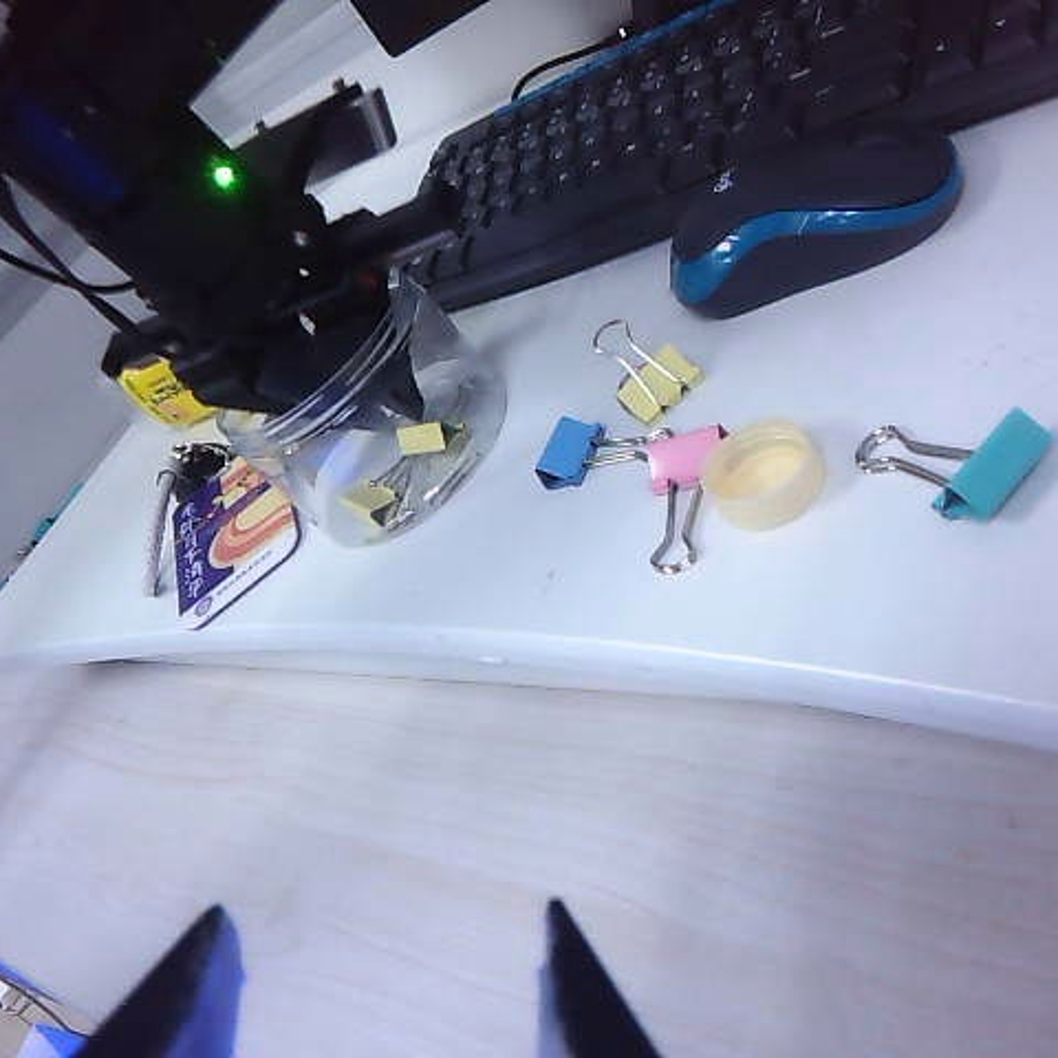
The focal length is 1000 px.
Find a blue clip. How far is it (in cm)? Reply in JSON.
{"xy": [560, 468], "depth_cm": 34.6}
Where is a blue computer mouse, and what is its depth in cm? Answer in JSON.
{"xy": [807, 214], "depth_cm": 31.8}
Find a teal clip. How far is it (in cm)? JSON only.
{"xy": [992, 472], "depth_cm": 23.2}
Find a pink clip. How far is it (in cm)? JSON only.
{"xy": [679, 457], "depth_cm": 31.0}
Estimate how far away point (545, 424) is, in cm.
38.6
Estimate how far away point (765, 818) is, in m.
0.286
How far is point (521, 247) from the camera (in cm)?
46.5
